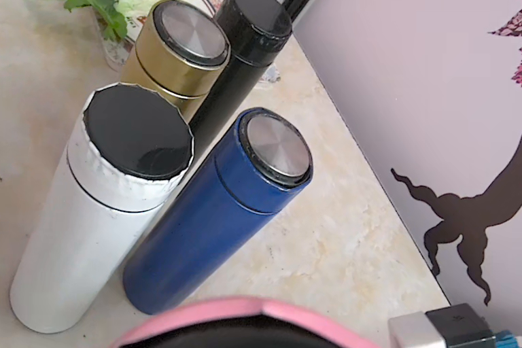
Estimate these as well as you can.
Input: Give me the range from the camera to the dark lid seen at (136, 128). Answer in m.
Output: Estimated at 0.243 m.
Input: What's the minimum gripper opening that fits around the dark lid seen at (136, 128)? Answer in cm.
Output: Around 6.0 cm, I'd say.
